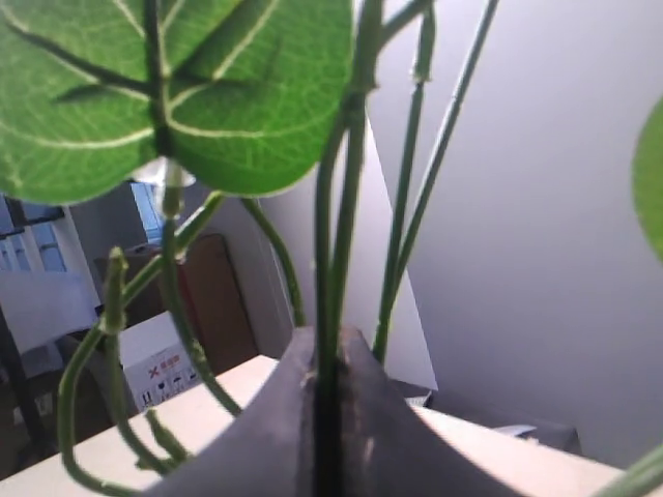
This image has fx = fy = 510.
When you look at this photo, can you tell me which of the two, the spot at pixel [395, 439] or the spot at pixel [539, 358], is positioned farther away from the camera that took it?
A) the spot at pixel [395, 439]
B) the spot at pixel [539, 358]
-> B) the spot at pixel [539, 358]
Give an estimate of the distance between the spot at pixel [439, 469] and the spot at pixel [421, 261].
A) 42.9 centimeters
B) 20.4 centimeters
C) 90.3 centimeters
D) 190.1 centimeters
-> C) 90.3 centimeters
For this image, determine the depth of the spot at pixel [588, 393].
A) 73.9 centimeters
B) 16.4 centimeters
C) 34.8 centimeters
D) 156.8 centimeters
-> A) 73.9 centimeters
